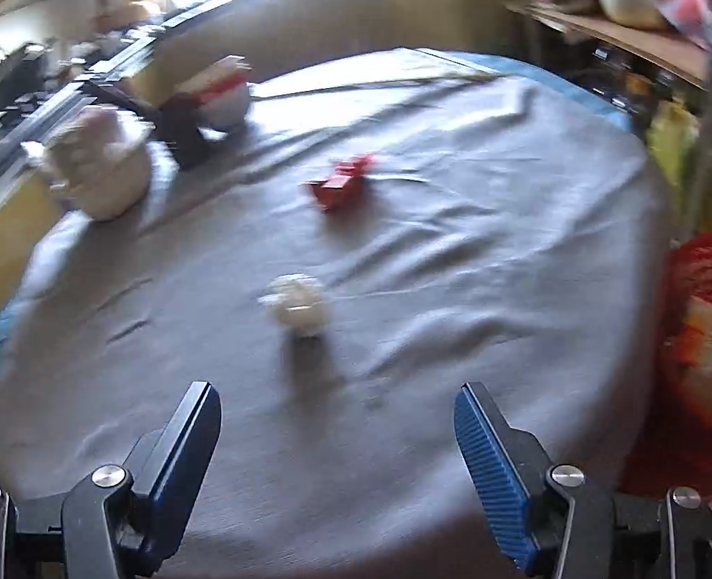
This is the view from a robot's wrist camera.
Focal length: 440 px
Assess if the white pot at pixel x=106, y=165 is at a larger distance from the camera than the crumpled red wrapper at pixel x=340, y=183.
Yes.
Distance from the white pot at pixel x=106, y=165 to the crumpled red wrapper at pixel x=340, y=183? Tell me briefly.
~0.364 meters
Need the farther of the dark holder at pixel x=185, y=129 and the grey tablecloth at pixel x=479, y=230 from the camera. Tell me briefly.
Probably the dark holder.
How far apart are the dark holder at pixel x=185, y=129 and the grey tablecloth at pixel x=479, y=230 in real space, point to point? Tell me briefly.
Just about 0.480 meters.
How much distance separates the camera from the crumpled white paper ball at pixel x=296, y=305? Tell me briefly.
0.311 meters from the camera.
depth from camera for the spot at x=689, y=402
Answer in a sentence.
That's 0.249 meters.
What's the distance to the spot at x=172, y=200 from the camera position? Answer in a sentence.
The camera is 0.570 meters from the spot at x=172, y=200.
